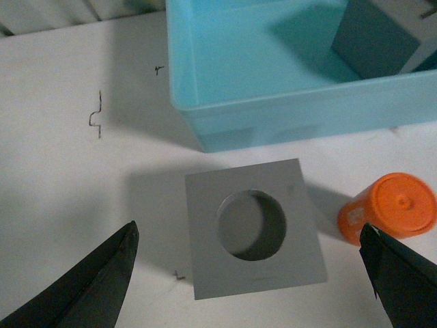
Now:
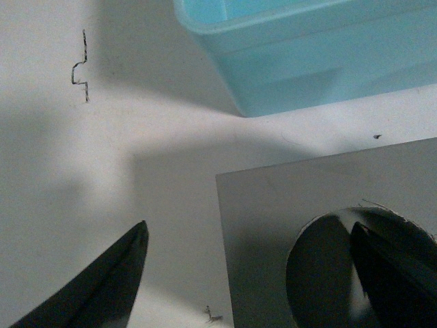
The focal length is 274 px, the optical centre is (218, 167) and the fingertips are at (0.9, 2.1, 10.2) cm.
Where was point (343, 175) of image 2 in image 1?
[244, 175]
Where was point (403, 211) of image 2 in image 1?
[268, 191]
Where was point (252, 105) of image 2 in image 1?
[209, 146]
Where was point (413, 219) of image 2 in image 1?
[271, 194]
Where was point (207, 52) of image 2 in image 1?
[185, 118]
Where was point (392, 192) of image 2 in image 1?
[264, 183]
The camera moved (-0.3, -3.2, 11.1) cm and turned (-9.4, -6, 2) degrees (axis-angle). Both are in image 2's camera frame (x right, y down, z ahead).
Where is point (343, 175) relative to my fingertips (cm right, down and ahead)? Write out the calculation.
Match in image 1: (244, 175)
Lens distortion: small
With the camera's turn undone = (244, 175) rotated by (9.4, 6, -2) degrees = (273, 128)
Parallax in x = 273 − 343 = -70 px
Pixels from centre = 273 − 218 = 55 px
Depth = (focal length × move right − pixels from centre × move ahead) ÷ parallax = (274 × (-0.3) − 55 × 11.1) ÷ (-70) = (-82.2 − 610.5) ÷ (-70) = -692.7 ÷ (-70) = 9.9 cm
Right of the camera = (x − centre x) × depth ÷ focal length = (343 − 218) × 9.9 ÷ 274 = 4.5 cm
Down from the camera = (y − centre y) × depth ÷ focal length = (175 − 167) × 9.9 ÷ 274 = 0.3 cm
From the fingertips = (right, down, depth) − fingertips = (4.5, 0.3, 9.9) − (0.9, 2.1, 10.2) = (3.6, -1.8, -0.3) cm
Would the fingertips close on that exact spot? no
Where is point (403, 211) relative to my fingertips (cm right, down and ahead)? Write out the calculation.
Match in image 1: (268, 191)
Lens distortion: small
With the camera's turn undone = (268, 191) rotated by (9.4, 6, -2) degrees = (298, 144)
Parallax in x = 298 − 403 = -105 px
Pixels from centre = 298 − 218 = 80 px
Depth = (focal length × move right − pixels from centre × move ahead) ÷ parallax = (274 × (-0.3) − 80 × 11.1) ÷ (-105) = (-82.2 − 888) ÷ (-105) = -970.2 ÷ (-105) = 9.2 cm
Right of the camera = (x − centre x) × depth ÷ focal length = (403 − 218) × 9.2 ÷ 274 = 6.2 cm
Down from the camera = (y − centre y) × depth ÷ focal length = (211 − 167) × 9.2 ÷ 274 = 1.5 cm
From the fingertips = (right, down, depth) − fingertips = (6.2, 1.5, 9.2) − (0.9, 2.1, 10.2) = (5.3, -0.6, -1.0) cm
Would the fingertips close on that exact spot? no
